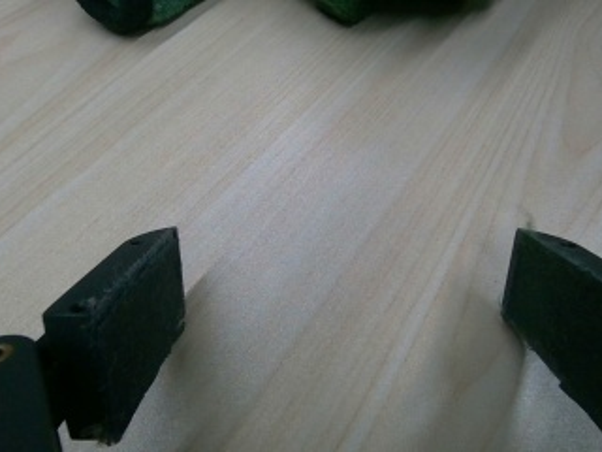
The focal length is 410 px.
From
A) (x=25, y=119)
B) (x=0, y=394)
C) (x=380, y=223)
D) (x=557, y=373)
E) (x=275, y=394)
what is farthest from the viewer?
(x=25, y=119)

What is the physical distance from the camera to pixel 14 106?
0.451 feet

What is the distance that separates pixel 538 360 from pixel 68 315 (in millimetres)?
100

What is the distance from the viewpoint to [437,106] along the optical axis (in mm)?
134

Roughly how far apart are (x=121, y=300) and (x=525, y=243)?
0.08m

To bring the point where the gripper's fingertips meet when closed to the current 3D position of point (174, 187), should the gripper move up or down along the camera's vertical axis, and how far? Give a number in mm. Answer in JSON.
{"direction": "up", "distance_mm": 19}

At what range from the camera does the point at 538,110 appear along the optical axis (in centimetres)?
13.3

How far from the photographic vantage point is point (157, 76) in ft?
0.47

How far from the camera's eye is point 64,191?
12.1 centimetres

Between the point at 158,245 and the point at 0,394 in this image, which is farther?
the point at 158,245

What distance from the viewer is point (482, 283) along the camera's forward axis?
0.347 ft

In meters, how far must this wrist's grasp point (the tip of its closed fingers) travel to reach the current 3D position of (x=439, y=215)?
0.03

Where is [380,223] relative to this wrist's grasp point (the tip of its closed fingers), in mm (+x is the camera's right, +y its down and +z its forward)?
(11, -8, 1)

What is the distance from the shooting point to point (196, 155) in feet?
0.42

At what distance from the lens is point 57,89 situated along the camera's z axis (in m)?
0.14

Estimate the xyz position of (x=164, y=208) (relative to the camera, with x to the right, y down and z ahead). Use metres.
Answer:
(-0.039, -0.005, 0.118)

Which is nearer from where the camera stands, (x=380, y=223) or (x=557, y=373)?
(x=557, y=373)

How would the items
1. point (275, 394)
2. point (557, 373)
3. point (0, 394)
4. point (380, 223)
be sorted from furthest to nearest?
1. point (380, 223)
2. point (275, 394)
3. point (557, 373)
4. point (0, 394)

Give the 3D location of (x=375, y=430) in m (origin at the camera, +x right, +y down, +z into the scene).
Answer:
(0.017, 0.046, 0.090)

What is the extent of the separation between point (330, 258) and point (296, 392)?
0.114 ft

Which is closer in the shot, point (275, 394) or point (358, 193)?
point (275, 394)

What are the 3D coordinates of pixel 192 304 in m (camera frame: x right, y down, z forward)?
(-0.028, 0.020, 0.105)

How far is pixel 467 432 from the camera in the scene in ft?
0.29

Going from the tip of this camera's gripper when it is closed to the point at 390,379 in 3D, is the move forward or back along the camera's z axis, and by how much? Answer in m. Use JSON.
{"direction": "back", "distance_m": 0.018}

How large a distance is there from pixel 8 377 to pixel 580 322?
0.269ft

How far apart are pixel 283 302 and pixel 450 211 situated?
0.177 ft

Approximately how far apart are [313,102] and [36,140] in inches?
3.52
